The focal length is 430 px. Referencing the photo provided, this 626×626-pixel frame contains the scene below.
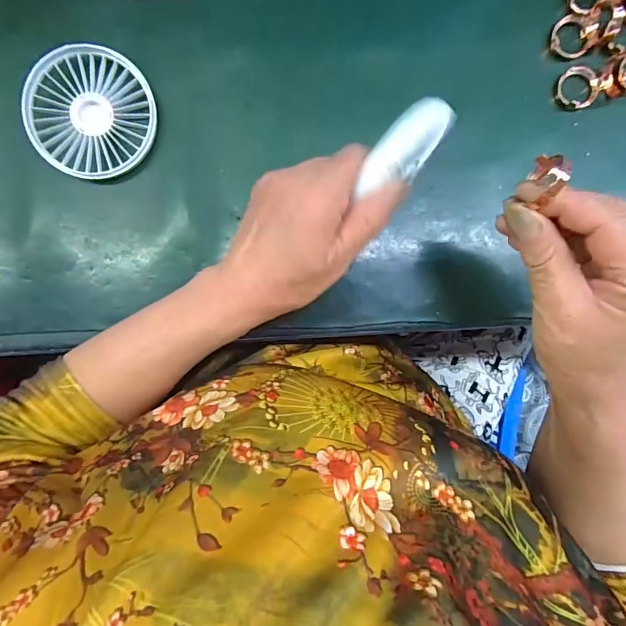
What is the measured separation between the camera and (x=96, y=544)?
150 millimetres

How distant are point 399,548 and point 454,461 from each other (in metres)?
0.066

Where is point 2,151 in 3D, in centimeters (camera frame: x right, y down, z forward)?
(-22.8, -11.7, 30.3)

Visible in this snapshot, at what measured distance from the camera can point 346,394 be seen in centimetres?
24.7

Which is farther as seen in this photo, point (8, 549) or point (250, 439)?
point (250, 439)

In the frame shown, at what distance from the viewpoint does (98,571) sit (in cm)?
14.3

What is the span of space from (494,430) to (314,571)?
42.5 cm

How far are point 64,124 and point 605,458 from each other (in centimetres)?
41.1

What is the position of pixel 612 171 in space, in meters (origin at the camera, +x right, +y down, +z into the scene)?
(0.212, -0.100, 0.320)

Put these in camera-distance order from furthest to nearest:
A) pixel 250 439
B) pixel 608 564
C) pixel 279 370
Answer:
pixel 608 564
pixel 279 370
pixel 250 439

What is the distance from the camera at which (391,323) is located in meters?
0.320

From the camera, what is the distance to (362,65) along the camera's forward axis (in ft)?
1.057

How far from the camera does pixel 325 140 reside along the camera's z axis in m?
0.317

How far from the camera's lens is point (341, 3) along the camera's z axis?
33.0 cm

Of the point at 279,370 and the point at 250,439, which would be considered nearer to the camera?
the point at 250,439

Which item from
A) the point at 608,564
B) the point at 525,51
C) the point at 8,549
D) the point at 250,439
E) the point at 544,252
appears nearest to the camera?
the point at 8,549

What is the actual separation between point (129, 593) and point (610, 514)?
0.927 ft

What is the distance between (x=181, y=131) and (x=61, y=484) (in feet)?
0.782

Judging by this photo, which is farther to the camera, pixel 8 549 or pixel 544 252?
pixel 544 252

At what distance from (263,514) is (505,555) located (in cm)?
11.9

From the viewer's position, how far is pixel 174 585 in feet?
0.456

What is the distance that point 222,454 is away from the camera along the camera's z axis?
181 millimetres

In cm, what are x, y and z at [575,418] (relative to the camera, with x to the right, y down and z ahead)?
(14.7, 6.0, 24.9)
